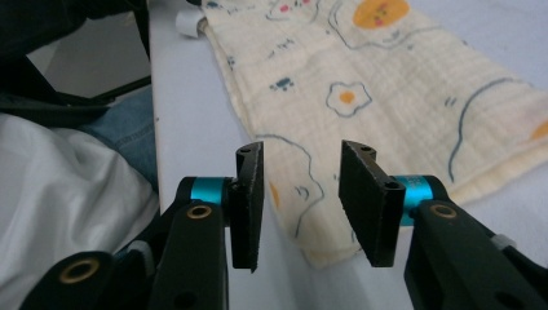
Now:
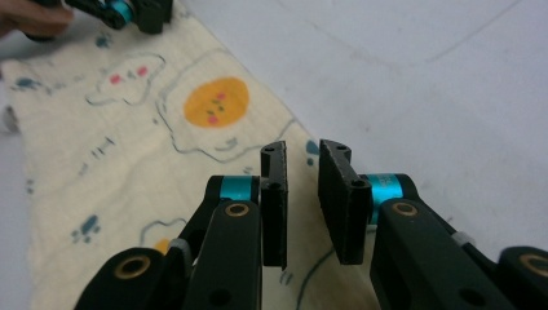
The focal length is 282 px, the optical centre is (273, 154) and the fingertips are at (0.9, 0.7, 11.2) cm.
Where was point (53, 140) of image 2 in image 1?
[241, 38]
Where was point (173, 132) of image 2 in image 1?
[344, 37]
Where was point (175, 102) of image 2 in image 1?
[343, 17]
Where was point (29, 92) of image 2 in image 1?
[216, 10]
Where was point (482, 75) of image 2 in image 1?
out of view
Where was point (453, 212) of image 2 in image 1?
out of view
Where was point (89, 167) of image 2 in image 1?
[276, 53]
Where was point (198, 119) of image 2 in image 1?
[366, 24]
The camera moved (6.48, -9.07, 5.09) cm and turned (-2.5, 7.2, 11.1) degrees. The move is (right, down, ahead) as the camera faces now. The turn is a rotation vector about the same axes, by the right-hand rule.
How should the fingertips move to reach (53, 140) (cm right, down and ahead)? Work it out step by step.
In image 1: (241, 38)
Lens distortion: small
With the camera's turn undone = (241, 38) rotated by (2.5, -7.2, -11.1) degrees = (179, 32)
Shift in x = 179 - 53 = 126 px
Pixels from centre = 179 - 273 = -94 px
Depth = (focal length * move right - pixels from centre * move ahead) / shift = (282 * 6.48 - (-94) * 5.09) / 126 = (1827.36 - (-478.46)) / 126 = 2305.82 / 126 = 18.3 cm
Right of the camera = (x - centre x) * depth / focal length = (53 - 273) * 18.3 / 282 = -14.3 cm
Down from the camera = (y - centre y) * depth / focal length = (140 - 154) * 18.3 / 282 = -0.9 cm
From the fingertips = (right, down, depth) - fingertips = (-14.3, -0.9, 18.3) - (0.9, 0.7, 11.2) = (-15.2, -1.6, 7.1) cm
Between the fingers? no
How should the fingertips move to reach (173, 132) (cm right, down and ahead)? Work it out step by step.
In image 1: (344, 37)
Lens distortion: small
With the camera's turn undone = (344, 37) rotated by (2.5, -7.2, -11.1) degrees = (284, 16)
Shift in y = 16 - 132 = -116 px
Pixels from centre = 16 - 154 = -138 px
Depth = (focal length * move down - pixels from centre * move ahead) / shift = (282 * (-9.07) - (-138) * 5.09) / (-116) = (-2557.74 - (-702.42)) / (-116) = -1855.32 / (-116) = 16.0 cm
Right of the camera = (x - centre x) * depth / focal length = (173 - 273) * 16.0 / 282 = -5.7 cm
Down from the camera = (y - centre y) * depth / focal length = (132 - 154) * 16.0 / 282 = -1.2 cm
From the fingertips = (right, down, depth) - fingertips = (-5.7, -1.2, 16.0) - (0.9, 0.7, 11.2) = (-6.6, -1.9, 4.8) cm
Between the fingers? no
